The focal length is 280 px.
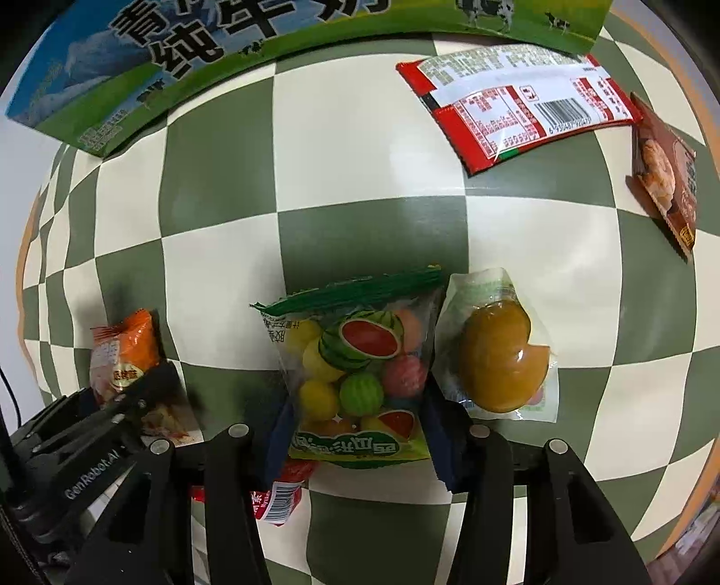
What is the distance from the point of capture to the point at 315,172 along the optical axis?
98mm

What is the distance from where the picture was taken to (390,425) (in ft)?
0.30

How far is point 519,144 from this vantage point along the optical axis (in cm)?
8.2

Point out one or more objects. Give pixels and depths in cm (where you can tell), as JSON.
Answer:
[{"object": "fruit candy bag", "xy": [356, 374], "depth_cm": 8.7}, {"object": "milk carton", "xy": [135, 59]}]

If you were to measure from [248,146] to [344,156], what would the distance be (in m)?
0.05

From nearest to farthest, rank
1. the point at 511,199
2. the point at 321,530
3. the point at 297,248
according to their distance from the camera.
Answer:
the point at 511,199 → the point at 297,248 → the point at 321,530

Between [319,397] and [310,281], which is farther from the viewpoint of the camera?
[310,281]

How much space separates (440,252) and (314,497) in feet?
0.50

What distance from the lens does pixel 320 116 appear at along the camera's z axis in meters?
0.09

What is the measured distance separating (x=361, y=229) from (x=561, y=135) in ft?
0.32

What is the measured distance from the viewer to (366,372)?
0.284ft

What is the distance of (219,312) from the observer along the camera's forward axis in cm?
12.1

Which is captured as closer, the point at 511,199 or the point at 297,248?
the point at 511,199

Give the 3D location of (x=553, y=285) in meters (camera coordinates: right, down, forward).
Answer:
(0.075, -0.007, 0.087)

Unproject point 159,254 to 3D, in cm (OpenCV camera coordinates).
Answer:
(-10.8, -2.8, 12.3)

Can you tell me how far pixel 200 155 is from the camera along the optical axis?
0.10 m

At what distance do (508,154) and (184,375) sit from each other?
0.20 metres

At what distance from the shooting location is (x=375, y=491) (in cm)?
12.6
